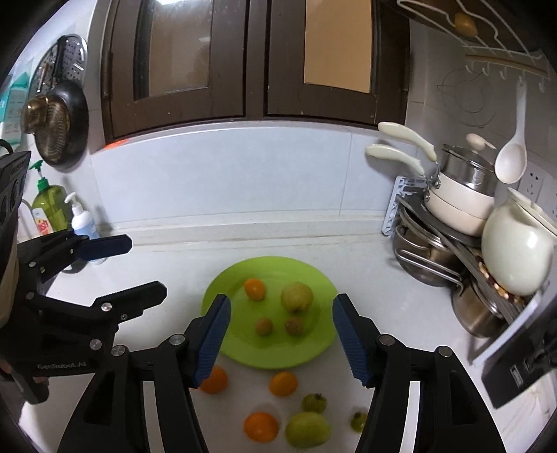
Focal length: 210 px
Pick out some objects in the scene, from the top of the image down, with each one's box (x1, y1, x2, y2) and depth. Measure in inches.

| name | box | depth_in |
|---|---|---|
| stainless steel pot | [393, 207, 464, 286] | 13.9 |
| green plate | [202, 256, 337, 369] | 10.7 |
| orange fruit | [244, 278, 266, 301] | 13.2 |
| small green fruit | [281, 282, 314, 313] | 12.1 |
| small green fruit | [255, 317, 273, 336] | 11.2 |
| orange fruit | [199, 365, 228, 394] | 8.2 |
| orange fruit | [269, 371, 298, 397] | 8.4 |
| small green fruit | [301, 393, 327, 413] | 7.7 |

